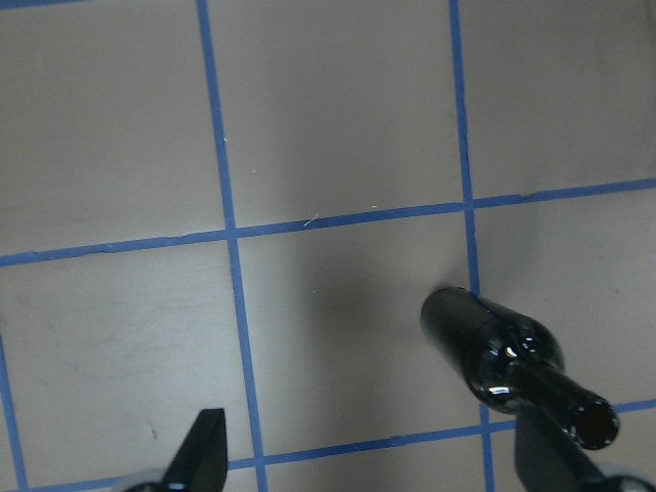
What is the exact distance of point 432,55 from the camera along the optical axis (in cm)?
46.7

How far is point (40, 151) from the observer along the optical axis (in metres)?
0.453

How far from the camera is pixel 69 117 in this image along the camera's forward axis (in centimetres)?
45.2

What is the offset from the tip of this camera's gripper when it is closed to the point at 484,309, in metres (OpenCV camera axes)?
(0.109, -0.007, 0.218)

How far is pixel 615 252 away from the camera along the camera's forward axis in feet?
1.627

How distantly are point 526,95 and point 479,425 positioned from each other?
346 mm

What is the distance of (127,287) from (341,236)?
21.8cm

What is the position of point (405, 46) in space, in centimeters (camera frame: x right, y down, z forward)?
(7.2, -19.5, 46.5)

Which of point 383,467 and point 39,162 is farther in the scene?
point 383,467

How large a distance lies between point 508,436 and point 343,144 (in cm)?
35.4

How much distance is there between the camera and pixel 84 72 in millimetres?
449

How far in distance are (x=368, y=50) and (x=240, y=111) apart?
138mm

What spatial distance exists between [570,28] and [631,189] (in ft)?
0.577

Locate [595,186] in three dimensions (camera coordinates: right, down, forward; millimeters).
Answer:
(271, -61, 488)

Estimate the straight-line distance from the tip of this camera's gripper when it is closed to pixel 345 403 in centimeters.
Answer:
34.9

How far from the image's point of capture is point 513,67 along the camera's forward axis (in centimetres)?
47.3

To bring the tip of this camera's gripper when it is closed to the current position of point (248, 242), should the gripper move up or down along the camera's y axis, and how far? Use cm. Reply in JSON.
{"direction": "up", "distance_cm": 6.1}

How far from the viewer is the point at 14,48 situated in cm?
44.4

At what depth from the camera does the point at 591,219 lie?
491 mm

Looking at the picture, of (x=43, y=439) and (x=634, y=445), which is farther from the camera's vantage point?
(x=634, y=445)

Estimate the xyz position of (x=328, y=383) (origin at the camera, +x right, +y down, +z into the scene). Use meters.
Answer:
(-0.004, 0.143, 0.490)

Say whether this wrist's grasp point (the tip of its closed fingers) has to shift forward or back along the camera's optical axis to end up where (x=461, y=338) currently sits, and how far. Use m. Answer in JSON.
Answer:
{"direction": "forward", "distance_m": 0.202}

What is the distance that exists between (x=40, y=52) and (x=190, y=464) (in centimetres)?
47.3

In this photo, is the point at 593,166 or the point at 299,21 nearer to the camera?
the point at 299,21

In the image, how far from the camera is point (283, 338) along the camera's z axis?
1.584 feet
